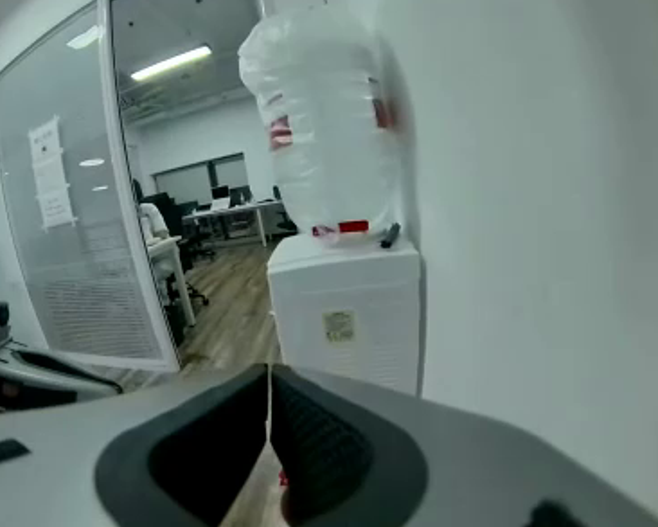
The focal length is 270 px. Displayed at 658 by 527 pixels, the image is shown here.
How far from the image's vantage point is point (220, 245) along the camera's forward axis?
4.391m

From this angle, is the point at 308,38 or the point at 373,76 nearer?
the point at 308,38

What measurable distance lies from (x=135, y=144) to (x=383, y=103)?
4.959 metres

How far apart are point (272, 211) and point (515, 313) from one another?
4160 millimetres

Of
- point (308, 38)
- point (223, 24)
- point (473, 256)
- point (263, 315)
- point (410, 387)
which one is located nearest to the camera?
point (473, 256)

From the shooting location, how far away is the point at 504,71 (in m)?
0.178

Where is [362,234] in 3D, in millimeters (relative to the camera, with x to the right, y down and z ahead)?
(62, -53, 508)

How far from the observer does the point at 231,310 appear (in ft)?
7.575

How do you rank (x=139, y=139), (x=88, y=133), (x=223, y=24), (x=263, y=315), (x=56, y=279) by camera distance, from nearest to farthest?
(x=88, y=133), (x=56, y=279), (x=263, y=315), (x=223, y=24), (x=139, y=139)

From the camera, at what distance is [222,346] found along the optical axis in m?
1.748

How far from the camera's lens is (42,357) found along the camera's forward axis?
15.3cm

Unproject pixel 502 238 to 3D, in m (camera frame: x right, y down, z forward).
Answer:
(0.166, -0.021, 0.248)

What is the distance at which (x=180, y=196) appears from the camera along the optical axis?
3928 millimetres

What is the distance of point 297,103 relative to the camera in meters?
0.430

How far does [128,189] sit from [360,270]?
1340 mm

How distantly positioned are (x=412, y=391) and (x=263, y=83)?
702 mm

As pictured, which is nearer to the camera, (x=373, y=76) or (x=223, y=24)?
(x=373, y=76)

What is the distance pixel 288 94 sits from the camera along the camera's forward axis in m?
0.427

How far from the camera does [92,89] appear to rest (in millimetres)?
955

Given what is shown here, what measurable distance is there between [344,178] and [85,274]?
1.738 meters

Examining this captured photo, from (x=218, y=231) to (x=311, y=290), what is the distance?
424.7 centimetres

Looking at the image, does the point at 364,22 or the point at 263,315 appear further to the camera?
the point at 263,315

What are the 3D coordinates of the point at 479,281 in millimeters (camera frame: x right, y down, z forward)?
(173, 22, 307)
